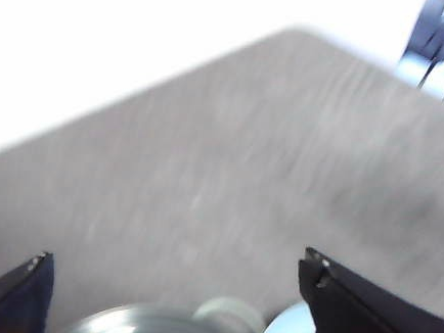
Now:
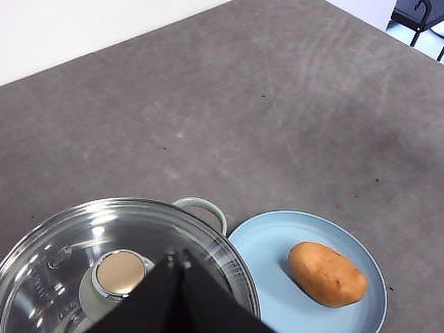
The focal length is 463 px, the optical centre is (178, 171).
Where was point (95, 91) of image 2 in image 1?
[100, 152]
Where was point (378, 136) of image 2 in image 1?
[416, 199]
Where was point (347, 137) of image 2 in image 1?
[381, 201]
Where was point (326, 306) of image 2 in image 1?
out of view
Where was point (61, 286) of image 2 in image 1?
out of view
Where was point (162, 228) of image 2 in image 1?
out of view
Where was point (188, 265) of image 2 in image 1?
on the gripper
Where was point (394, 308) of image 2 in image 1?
out of view
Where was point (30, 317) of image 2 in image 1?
out of view
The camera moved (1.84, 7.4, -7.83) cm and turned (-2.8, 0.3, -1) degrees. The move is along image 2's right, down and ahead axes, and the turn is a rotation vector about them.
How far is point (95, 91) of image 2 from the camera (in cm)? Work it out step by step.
Match in image 1: (100, 152)
Lens distortion: small
Without the rotation = (100, 152) rotated by (2.8, -0.3, 1) degrees = (98, 128)
Disparity in y = 128 - 91 = 37 px
Pixels from centre = 128 - 171 = -43 px
Depth = (focal length * move down - pixels from centre * move ahead) / disparity = (463 * 7.4 - (-43) * (-7.83)) / 37 = (3426.2 - 336.69) / 37 = 3089.51 / 37 = 83.5 cm
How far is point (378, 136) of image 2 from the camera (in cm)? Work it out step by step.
Match in image 1: (416, 199)
Lens distortion: small
Without the rotation = (416, 199) rotated by (2.8, -0.3, 1) degrees = (412, 180)
Disparity in y = 180 - 136 = 44 px
Pixels from centre = 180 - 171 = 9 px
Depth = (focal length * move down - pixels from centre * move ahead) / disparity = (463 * 7.4 - 9 * (-7.83)) / 44 = (3426.2 - (-70.47)) / 44 = 3496.67 / 44 = 79.5 cm
